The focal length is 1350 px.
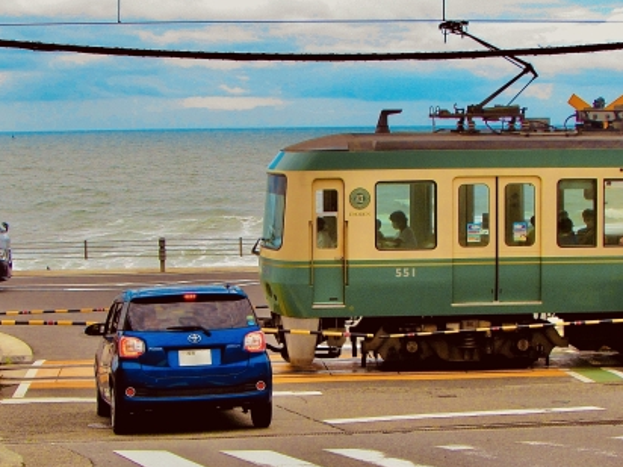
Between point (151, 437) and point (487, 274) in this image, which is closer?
point (151, 437)

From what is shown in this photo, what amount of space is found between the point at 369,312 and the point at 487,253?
76.9 inches

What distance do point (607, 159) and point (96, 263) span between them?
36.4 meters

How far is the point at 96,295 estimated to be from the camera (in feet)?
108

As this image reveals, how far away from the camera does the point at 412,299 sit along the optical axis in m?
19.9

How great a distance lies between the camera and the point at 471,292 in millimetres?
20007

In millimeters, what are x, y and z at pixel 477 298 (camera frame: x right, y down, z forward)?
(2457, 965, 20053)

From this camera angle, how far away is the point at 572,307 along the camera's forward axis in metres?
20.3

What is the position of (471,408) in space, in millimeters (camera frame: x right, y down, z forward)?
(1948, 2142, 16464)

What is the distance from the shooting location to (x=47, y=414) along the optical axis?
1643cm

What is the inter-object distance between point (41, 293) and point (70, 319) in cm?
605

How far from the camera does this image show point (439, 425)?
15.0m

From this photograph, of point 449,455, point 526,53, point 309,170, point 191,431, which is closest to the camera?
point 449,455

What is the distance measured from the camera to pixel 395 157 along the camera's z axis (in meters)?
19.8

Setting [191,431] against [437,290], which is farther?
[437,290]

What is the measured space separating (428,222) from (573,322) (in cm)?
270

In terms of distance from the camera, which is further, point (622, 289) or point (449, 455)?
point (622, 289)

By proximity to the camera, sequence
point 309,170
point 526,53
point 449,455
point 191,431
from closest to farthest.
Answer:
point 449,455 < point 191,431 < point 309,170 < point 526,53

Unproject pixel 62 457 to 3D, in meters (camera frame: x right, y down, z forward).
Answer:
(-2.16, 1.94, 11.65)

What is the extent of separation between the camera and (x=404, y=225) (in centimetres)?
1997

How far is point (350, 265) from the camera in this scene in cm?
1976

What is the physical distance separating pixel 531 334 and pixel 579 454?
846cm

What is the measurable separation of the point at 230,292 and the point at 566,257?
759cm
